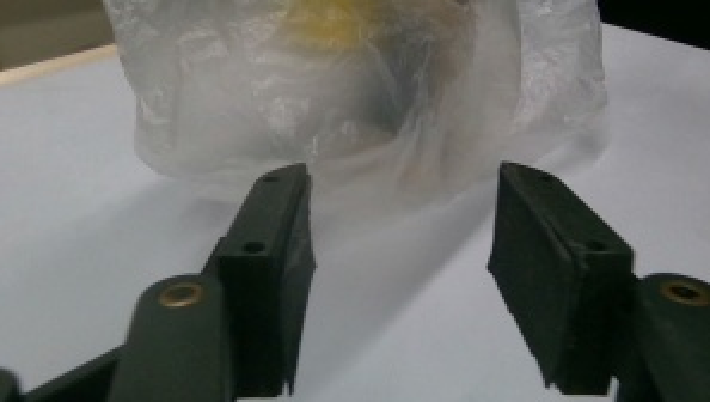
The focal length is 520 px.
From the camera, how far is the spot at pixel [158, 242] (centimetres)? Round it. 27 cm
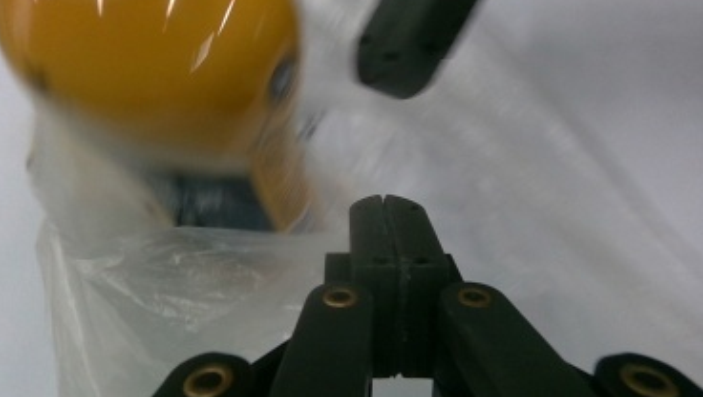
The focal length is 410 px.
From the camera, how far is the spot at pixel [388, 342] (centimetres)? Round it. 8 cm
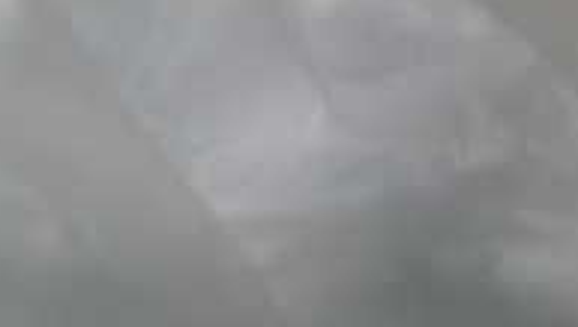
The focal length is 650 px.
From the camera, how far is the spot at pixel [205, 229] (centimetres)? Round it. 17 cm
